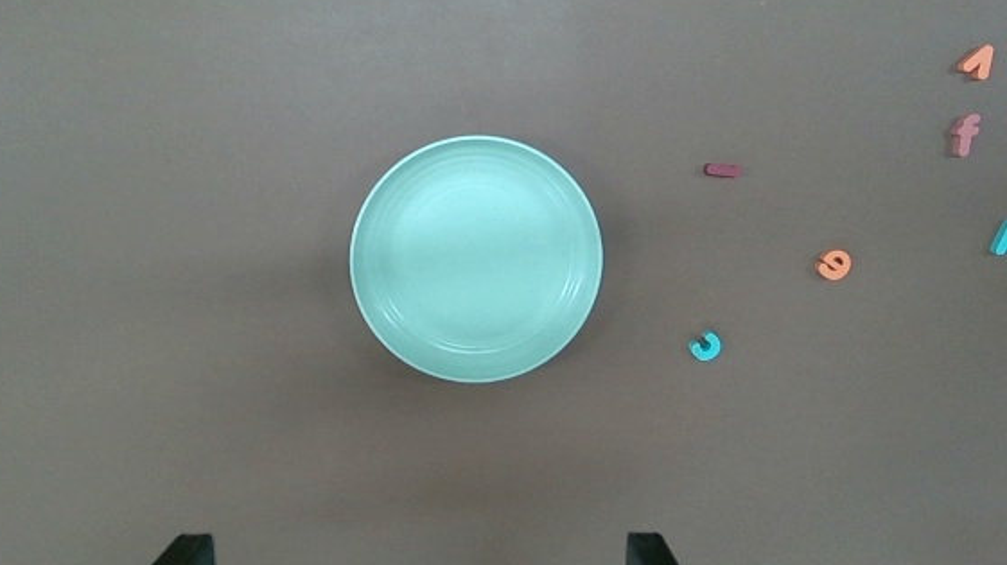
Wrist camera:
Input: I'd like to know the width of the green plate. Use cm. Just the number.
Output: 19.7
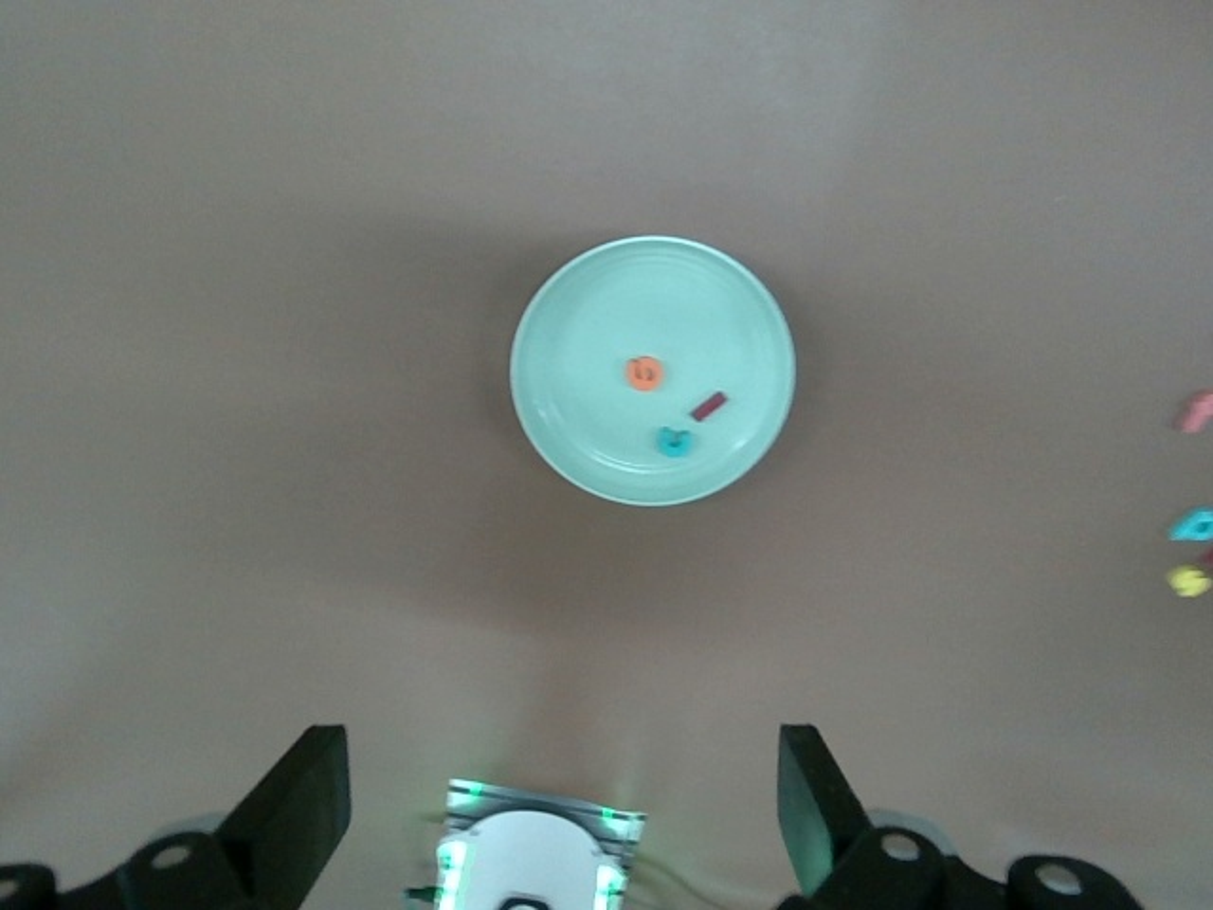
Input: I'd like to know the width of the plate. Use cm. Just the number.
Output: 19.9
